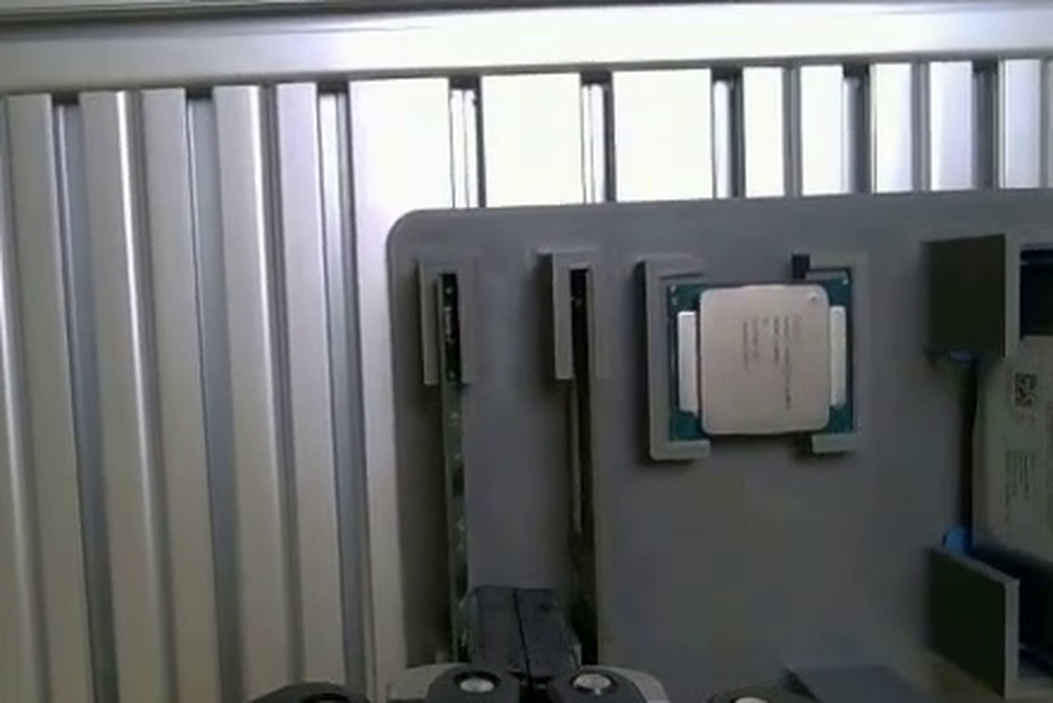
Would the square silver processor chip near column 763, row 334 go between two walls 4 in apart? (Y/N)
=> Y
The square silver processor chip near column 763, row 334 — depth? Reply in plain English.
=> That's 10.5 in.
